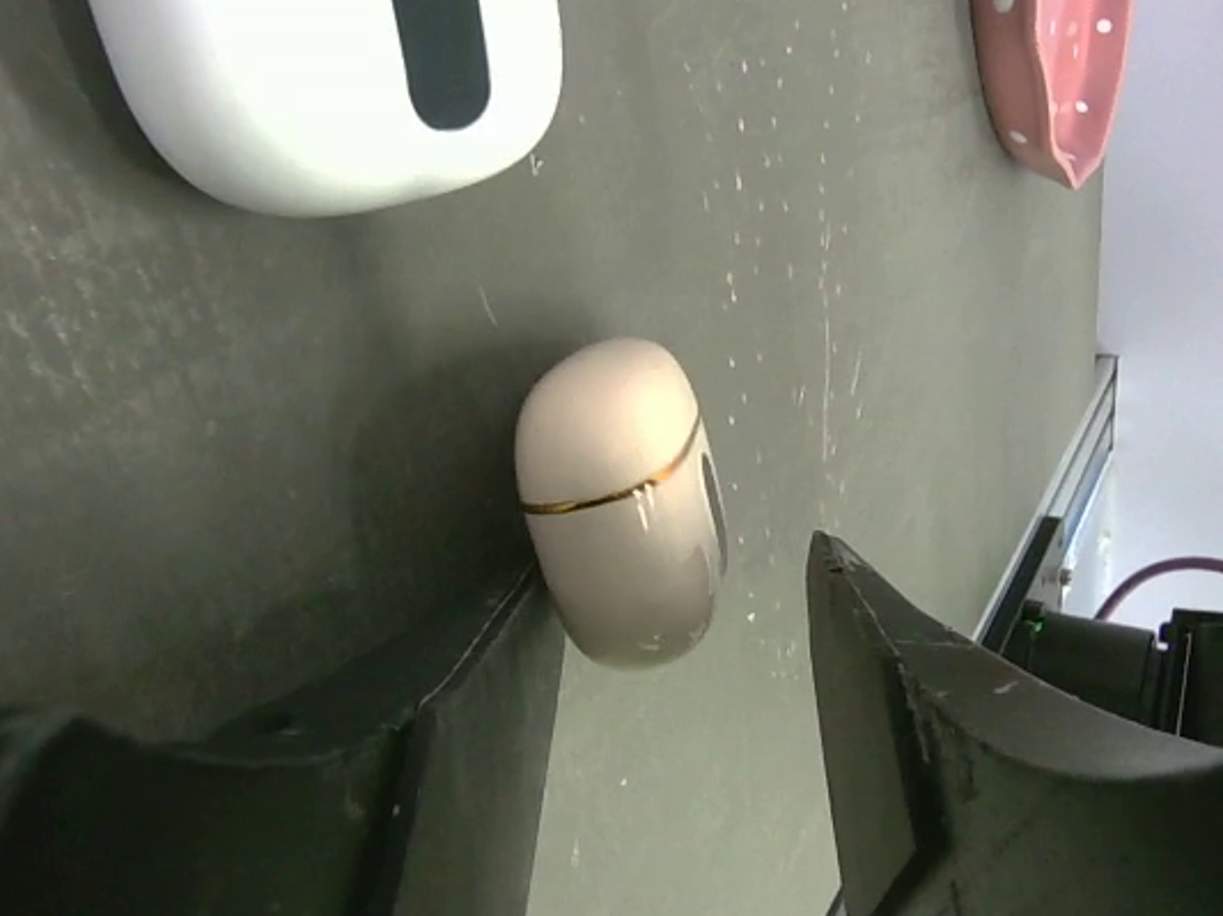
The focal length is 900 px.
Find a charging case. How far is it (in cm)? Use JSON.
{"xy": [324, 53], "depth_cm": 8.3}
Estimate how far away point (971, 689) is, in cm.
8.6
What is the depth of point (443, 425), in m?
0.13
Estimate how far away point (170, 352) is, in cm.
9.7
